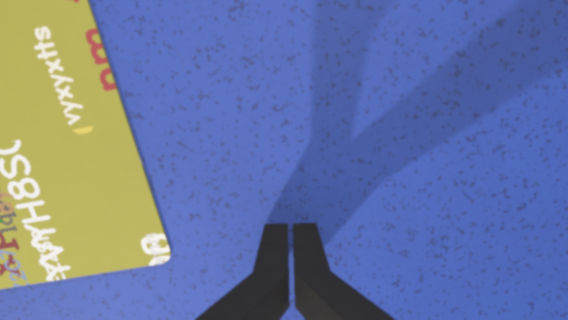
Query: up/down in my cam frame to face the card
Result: In the camera picture, the vertical way to aim at the card is up.
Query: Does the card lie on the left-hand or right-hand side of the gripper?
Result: With respect to the fingers, the card is located on the left.
